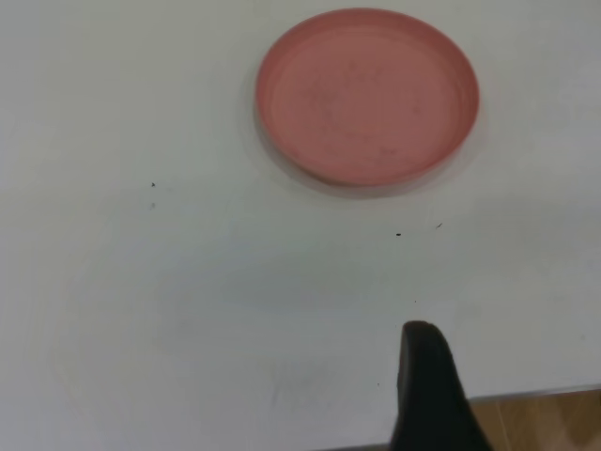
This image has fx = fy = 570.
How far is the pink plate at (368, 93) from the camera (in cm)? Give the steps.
Real span: about 19.4 cm
Edges: (255, 96), (478, 96)
Apparent span = 478 - 255 = 223 px
Depth = focal length * real span / apparent span = 570 * 19.4 / 223 = 49.6 cm
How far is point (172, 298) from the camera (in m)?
0.443
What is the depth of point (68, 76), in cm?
54.2
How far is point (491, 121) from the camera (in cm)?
51.6
